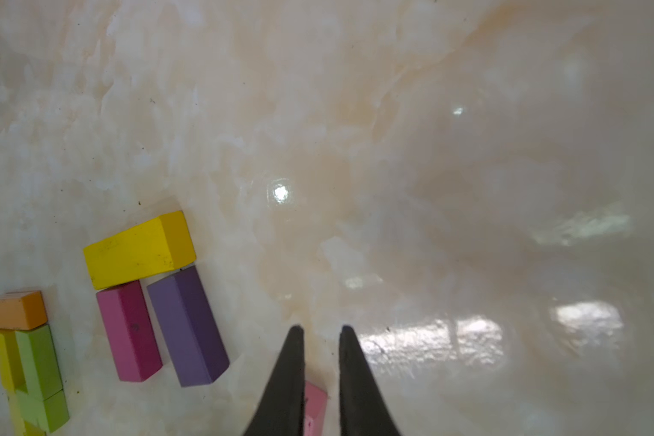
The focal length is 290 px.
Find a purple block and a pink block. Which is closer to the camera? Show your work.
Purple block: pixel (179, 303), depth ≈ 16.3 cm
Pink block: pixel (123, 306), depth ≈ 19.0 cm
Comparison: 16.3 < 19.0
Answer: purple block
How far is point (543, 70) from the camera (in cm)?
9.7
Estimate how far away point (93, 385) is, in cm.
24.9
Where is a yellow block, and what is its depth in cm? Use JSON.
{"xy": [148, 250], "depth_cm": 17.0}
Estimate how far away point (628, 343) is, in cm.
9.5
